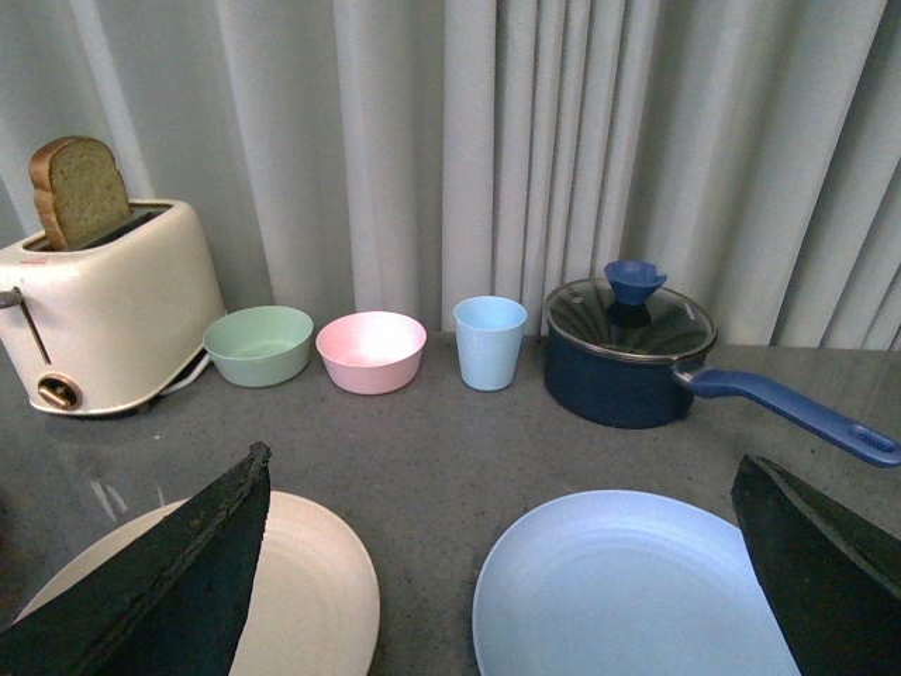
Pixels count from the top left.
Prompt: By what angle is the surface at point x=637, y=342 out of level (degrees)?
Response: 2

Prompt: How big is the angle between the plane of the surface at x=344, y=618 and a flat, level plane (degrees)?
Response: 29

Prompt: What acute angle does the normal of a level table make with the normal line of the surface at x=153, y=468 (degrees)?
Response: 0

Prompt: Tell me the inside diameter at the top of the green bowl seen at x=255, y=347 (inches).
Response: 4

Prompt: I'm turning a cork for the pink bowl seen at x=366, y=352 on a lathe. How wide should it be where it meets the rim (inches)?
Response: 4

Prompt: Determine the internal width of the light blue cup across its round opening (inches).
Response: 3

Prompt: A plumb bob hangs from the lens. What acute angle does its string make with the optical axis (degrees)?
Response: 59

